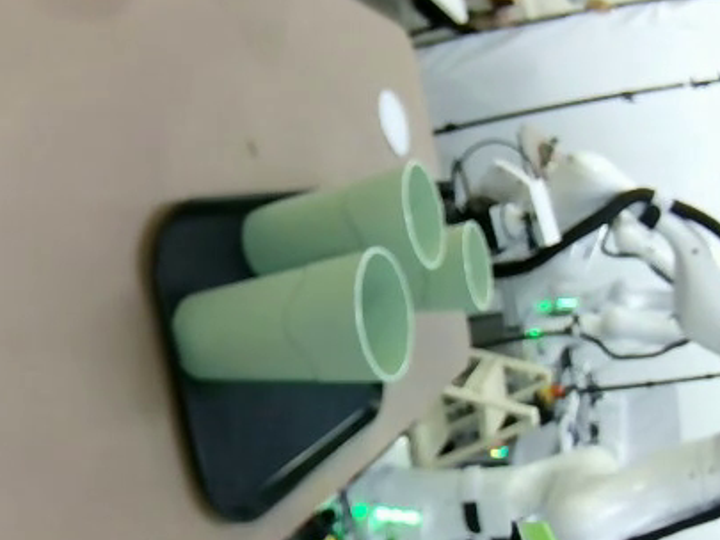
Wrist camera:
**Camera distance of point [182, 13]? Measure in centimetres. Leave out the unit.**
52.6

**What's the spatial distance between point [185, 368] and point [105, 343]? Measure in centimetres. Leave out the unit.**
7.4

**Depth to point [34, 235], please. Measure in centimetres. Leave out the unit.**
36.2

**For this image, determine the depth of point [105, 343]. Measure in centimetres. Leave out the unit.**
40.3

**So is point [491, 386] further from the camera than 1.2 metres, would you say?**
yep

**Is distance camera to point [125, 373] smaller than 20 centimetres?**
nope

